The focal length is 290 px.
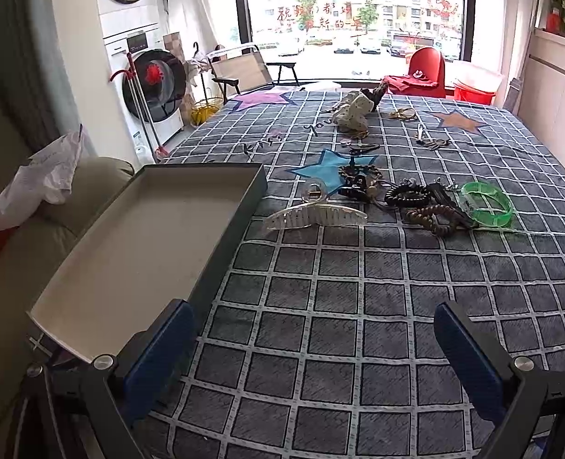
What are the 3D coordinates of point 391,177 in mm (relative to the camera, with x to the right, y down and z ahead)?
(147, -71, 366)

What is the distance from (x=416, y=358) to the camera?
0.189m

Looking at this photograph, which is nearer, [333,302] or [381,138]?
[333,302]

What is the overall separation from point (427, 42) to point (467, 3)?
1.621 feet

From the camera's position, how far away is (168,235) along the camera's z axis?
1.079 ft

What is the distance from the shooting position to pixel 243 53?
5.948ft

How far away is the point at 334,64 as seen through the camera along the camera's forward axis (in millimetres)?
2003

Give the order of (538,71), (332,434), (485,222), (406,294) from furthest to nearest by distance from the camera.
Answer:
(538,71) → (485,222) → (406,294) → (332,434)

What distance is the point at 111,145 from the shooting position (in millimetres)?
1080

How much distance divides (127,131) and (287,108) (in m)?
0.974

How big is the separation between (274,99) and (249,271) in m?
0.541

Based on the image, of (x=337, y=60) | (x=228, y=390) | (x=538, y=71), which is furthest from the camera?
(x=337, y=60)

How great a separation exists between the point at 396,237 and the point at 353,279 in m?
0.071

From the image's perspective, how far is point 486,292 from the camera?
0.708ft

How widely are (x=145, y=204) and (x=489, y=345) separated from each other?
417mm

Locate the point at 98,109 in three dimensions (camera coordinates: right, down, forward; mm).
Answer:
(-794, -492, 959)

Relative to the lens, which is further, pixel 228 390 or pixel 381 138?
pixel 381 138

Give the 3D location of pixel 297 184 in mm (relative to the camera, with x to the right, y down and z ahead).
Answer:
(20, -59, 378)

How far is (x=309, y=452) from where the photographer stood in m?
0.150

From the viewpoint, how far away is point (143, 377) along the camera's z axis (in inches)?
2.87

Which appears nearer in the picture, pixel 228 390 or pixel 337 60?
pixel 228 390

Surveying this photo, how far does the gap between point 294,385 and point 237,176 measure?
0.267 m

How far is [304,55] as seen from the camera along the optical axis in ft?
6.544
